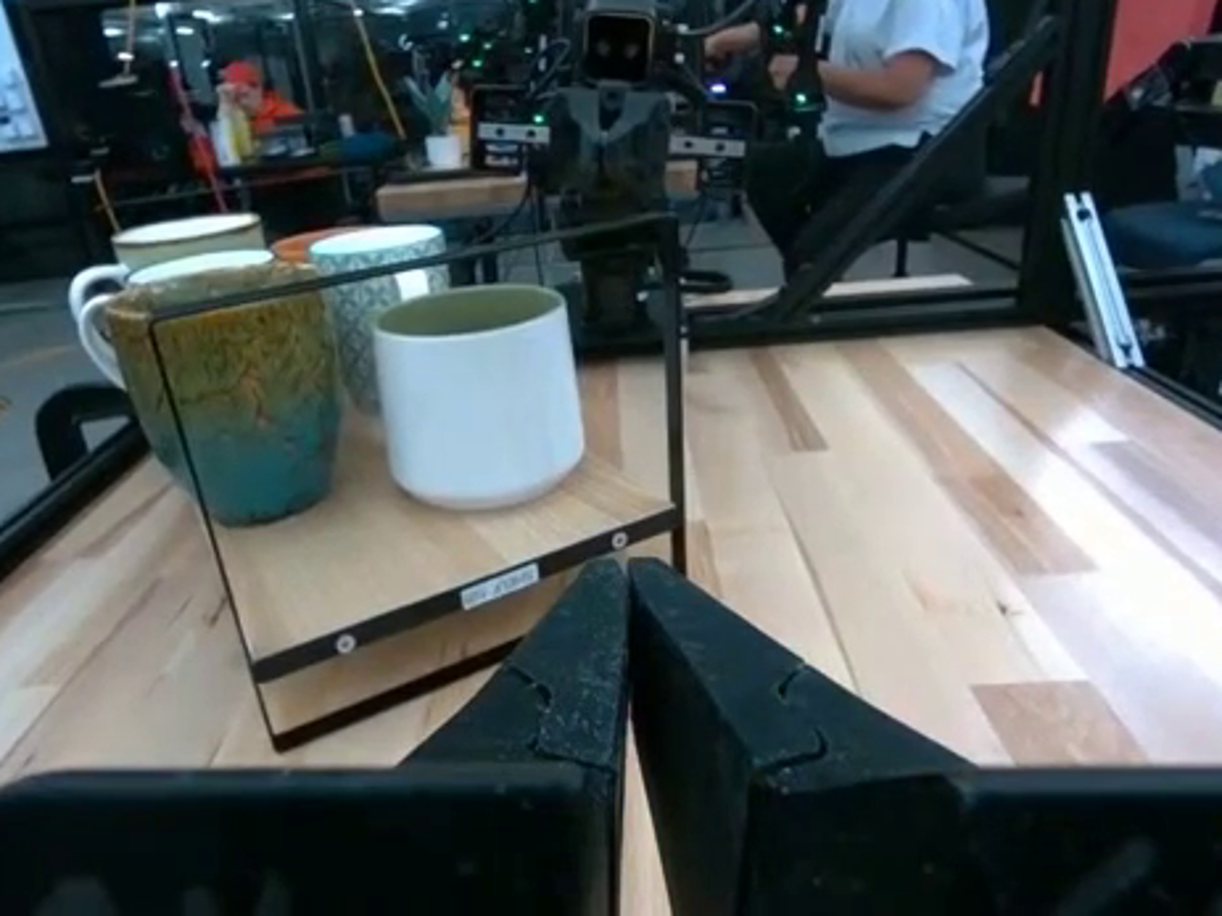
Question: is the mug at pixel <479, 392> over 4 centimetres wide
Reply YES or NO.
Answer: YES.

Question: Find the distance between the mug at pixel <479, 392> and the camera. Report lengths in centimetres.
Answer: 38.9

